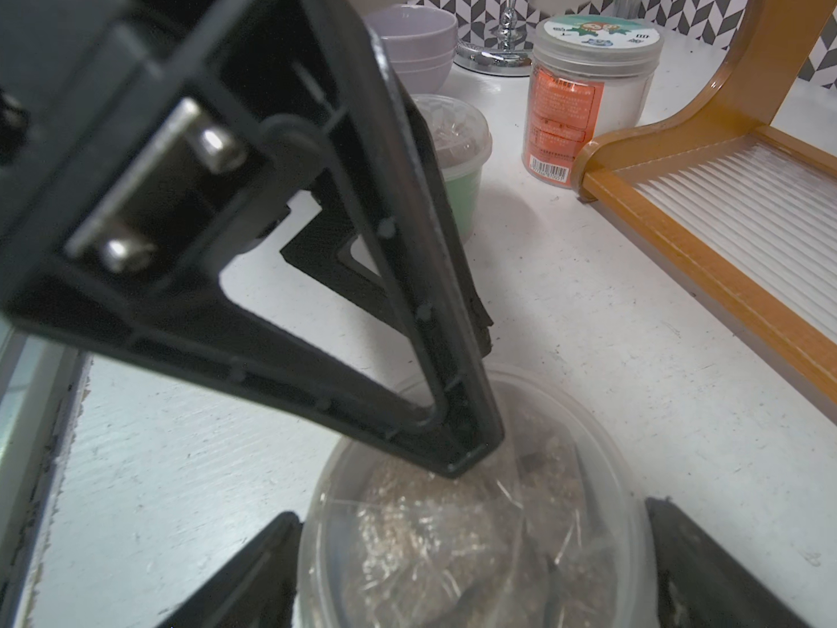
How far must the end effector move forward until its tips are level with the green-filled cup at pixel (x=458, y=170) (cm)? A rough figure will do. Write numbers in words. fourteen centimetres
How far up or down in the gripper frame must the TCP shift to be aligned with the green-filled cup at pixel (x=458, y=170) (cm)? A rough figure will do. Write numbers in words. five centimetres up
